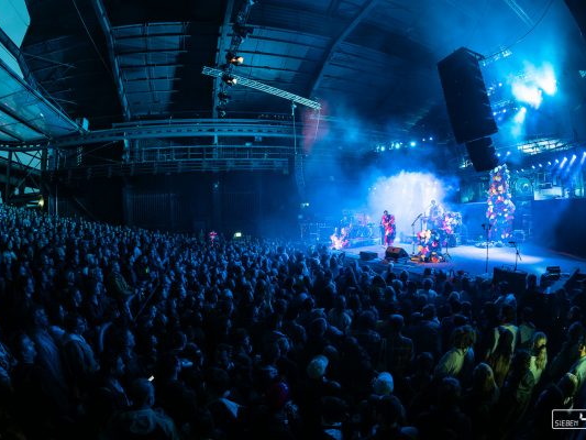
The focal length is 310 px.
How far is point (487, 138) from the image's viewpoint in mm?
7641

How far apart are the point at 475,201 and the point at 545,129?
4.51 metres

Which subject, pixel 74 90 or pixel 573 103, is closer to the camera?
pixel 573 103

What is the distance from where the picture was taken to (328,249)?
1571 cm

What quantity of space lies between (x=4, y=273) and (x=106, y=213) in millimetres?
14744

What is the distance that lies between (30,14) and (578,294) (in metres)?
18.9

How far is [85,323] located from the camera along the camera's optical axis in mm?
3639

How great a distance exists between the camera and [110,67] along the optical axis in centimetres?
1439

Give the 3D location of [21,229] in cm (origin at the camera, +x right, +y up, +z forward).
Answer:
(-908, -31, 999)

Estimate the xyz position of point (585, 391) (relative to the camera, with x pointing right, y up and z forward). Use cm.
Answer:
(336, -197, 364)

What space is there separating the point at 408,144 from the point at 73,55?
18.3 m

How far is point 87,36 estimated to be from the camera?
12890 mm

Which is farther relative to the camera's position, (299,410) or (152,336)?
(152,336)

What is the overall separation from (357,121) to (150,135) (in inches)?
506

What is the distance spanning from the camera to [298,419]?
245 centimetres

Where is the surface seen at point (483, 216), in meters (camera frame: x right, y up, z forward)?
(9.91, 0.20, 16.35)

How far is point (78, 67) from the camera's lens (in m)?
14.5

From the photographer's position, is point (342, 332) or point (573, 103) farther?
point (573, 103)

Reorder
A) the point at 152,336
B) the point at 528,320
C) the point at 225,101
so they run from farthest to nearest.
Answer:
the point at 225,101 > the point at 528,320 > the point at 152,336

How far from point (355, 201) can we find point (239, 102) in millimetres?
9534

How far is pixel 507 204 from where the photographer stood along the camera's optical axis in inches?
569

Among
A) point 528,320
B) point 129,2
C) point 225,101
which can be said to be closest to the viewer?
point 528,320

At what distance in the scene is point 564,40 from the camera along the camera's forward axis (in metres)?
9.75
